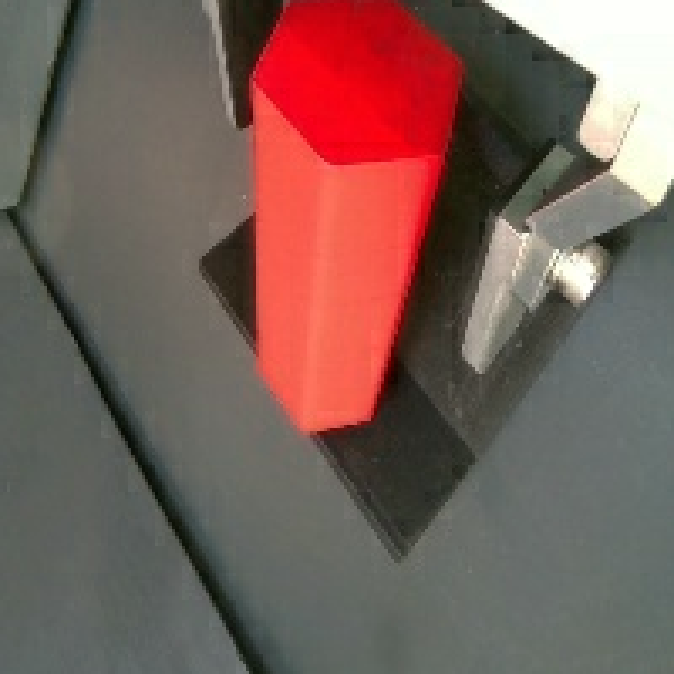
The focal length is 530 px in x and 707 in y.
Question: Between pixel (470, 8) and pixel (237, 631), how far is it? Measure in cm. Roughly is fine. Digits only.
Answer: 25

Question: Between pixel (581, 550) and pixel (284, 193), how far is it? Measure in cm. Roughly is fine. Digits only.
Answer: 14

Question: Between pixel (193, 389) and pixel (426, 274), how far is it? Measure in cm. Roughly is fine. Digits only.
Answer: 14

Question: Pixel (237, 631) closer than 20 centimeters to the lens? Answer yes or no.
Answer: no

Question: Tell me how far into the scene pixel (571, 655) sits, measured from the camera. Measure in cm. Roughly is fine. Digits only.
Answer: 19

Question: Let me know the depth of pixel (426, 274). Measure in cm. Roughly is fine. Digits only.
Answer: 20

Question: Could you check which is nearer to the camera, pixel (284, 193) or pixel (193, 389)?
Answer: pixel (284, 193)

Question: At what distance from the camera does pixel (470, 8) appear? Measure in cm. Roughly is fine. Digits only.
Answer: 18

